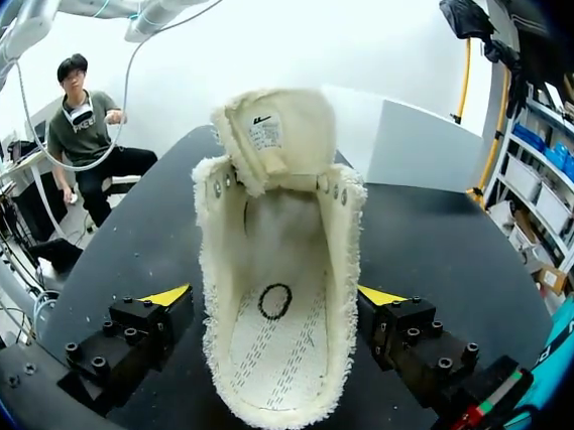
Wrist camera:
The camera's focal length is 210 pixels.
1. Distance of the surface at (301, 226) from the lens? [inches]
8.5 in
2. Looking at this photo, what's the depth of the tongue located at (279, 128)? [inches]
6.0 in
3. Which sits further from the lens, the surface at (352, 328) or the surface at (388, 62)?
the surface at (388, 62)
